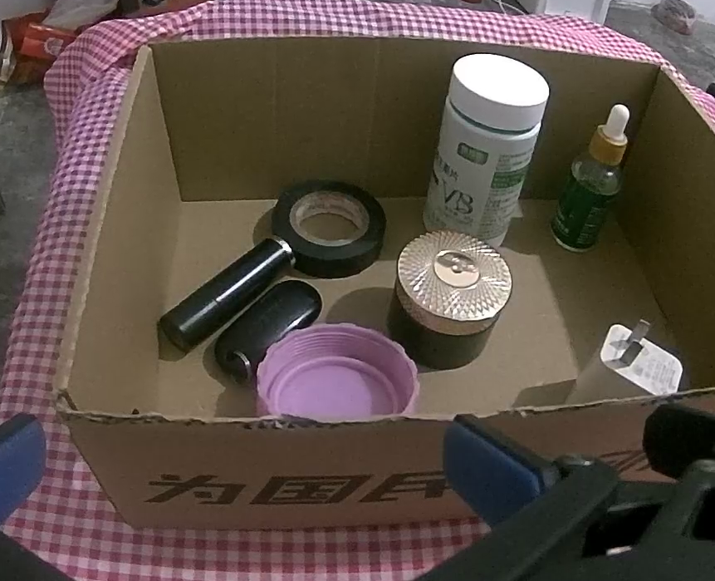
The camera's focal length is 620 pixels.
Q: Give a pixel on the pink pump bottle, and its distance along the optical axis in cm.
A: I don't see the pink pump bottle anywhere in the frame.
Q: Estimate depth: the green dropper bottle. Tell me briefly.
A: Seen from the camera, the green dropper bottle lies at a depth of 34.7 centimeters.
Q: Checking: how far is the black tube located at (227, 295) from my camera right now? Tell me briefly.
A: The black tube located at (227, 295) is at a depth of 31.5 centimeters.
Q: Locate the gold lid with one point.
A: (452, 295)
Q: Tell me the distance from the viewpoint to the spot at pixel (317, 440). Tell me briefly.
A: In camera coordinates, the spot at pixel (317, 440) has a depth of 18.0 centimeters.
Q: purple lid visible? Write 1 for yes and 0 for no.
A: 1
